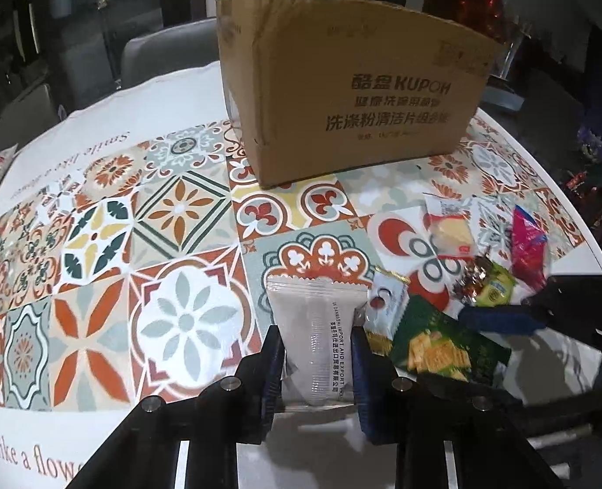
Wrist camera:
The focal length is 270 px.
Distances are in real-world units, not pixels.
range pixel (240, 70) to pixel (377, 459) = 25.5 cm.
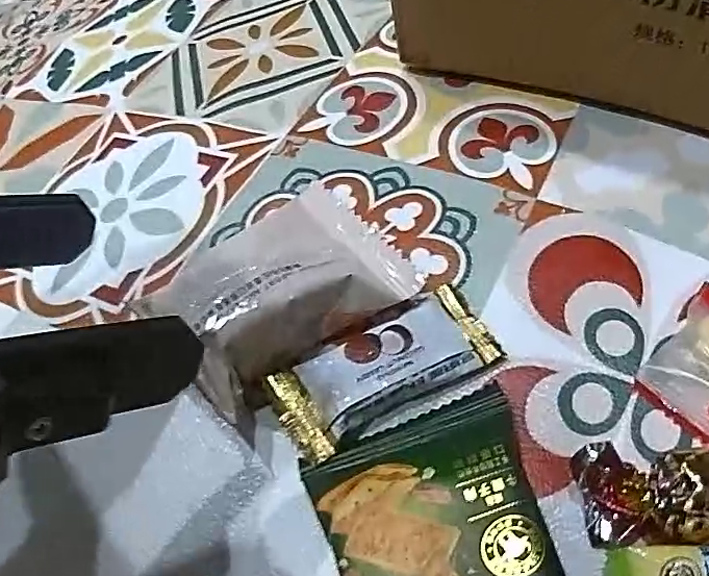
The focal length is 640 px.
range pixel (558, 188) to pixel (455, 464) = 10.0 cm.
